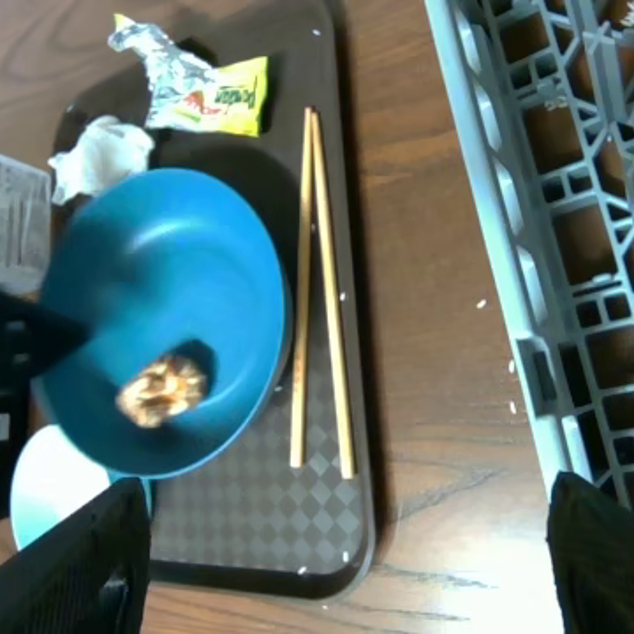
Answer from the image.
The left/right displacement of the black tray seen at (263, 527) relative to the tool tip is 6.2 centimetres to the left.
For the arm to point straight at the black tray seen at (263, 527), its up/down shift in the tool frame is 21.5 centimetres down.
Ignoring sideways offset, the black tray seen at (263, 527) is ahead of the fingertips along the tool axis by 21.4 centimetres.
